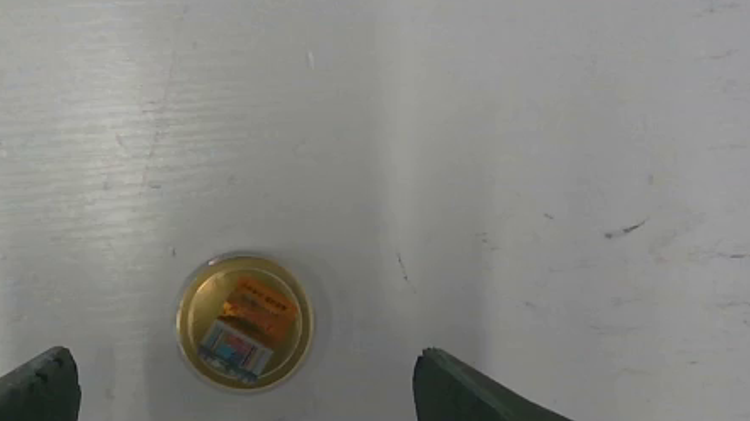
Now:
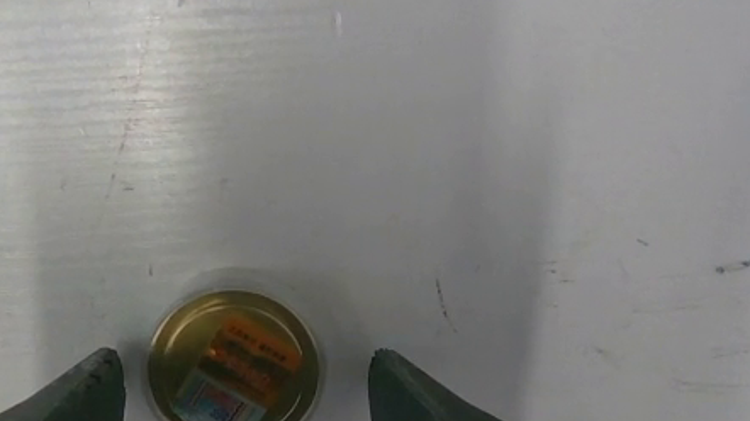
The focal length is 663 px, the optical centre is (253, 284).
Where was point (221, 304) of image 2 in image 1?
[234, 267]
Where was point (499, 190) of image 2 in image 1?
[439, 180]
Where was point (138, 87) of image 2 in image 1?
[164, 109]
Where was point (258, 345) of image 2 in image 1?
[265, 298]
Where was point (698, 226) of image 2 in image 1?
[588, 203]
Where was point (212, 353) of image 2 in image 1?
[229, 307]
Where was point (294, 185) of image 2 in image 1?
[284, 180]
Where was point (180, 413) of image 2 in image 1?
[204, 358]
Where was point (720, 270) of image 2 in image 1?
[608, 236]
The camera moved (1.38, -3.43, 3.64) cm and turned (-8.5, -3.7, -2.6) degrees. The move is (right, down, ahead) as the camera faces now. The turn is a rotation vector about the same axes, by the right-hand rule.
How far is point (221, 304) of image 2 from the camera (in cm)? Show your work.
Match in image 1: (234, 267)
Lens distortion: small
Corrected for the turn = (234, 267) rotated by (8.5, 3.7, 2.6) degrees = (280, 168)
Disparity in y = 168 − 304 = -136 px
Pixels from centre = 168 − 284 = -116 px
Depth = (focal length × move down − pixels from centre × move ahead) / disparity = (663 × (-3.43) − (-116) × 3.64) / (-136) = (-2274.09 − (-422.24)) / (-136) = -1851.85 / (-136) = 13.6 cm
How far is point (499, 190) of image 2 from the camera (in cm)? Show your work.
Match in image 1: (439, 180)
Lens distortion: small
Corrected for the turn = (439, 180) rotated by (8.5, 3.7, 2.6) degrees = (501, 83)
Disparity in y = 83 − 190 = -107 px
Pixels from centre = 83 − 284 = -201 px
Depth = (focal length × move down − pixels from centre × move ahead) / disparity = (663 × (-3.43) − (-201) × 3.64) / (-107) = (-2274.09 − (-731.64)) / (-107) = -1542.45 / (-107) = 14.4 cm
